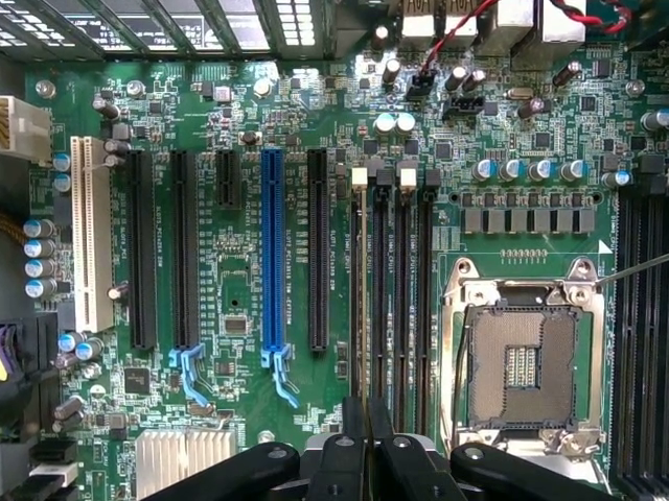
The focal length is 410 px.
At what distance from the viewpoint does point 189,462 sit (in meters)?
0.19

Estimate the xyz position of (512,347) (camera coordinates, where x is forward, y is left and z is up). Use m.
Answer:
(0.193, -0.085, -0.043)

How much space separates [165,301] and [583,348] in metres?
0.20

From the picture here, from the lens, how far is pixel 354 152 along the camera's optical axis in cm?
19.1

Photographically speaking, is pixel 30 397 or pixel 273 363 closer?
pixel 30 397

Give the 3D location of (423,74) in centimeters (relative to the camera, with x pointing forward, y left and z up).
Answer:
(17.1, -3.8, 7.6)

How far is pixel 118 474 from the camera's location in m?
0.20

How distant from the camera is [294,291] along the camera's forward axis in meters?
0.19

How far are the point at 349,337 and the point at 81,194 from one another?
0.14 meters

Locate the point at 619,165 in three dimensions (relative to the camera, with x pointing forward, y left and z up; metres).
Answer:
(0.190, -0.133, 0.042)

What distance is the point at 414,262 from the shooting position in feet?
0.63

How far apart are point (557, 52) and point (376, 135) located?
0.269 feet

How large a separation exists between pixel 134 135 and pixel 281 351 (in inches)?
4.80

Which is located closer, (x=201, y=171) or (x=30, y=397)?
(x=30, y=397)

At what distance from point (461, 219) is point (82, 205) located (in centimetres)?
17.0

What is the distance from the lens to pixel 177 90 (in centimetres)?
19.0

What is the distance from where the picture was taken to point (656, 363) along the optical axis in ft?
0.63

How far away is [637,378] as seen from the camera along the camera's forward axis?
19.4cm

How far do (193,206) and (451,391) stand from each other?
0.489 ft

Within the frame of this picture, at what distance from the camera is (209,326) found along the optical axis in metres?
0.20
